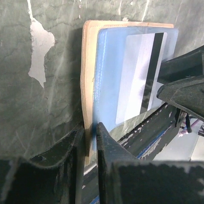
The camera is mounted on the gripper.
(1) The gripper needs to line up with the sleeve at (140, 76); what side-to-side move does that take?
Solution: Lining my fingers up with the sleeve at (140, 76) takes a sideways move of 0.044 m right.
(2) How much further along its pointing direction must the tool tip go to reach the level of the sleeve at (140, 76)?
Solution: For the fingertips to be even with the sleeve at (140, 76), the arm must advance 0.047 m.
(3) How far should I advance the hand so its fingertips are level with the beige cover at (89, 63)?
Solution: In the gripper's forward direction, the gap from the tips to the beige cover at (89, 63) measures 0.012 m.
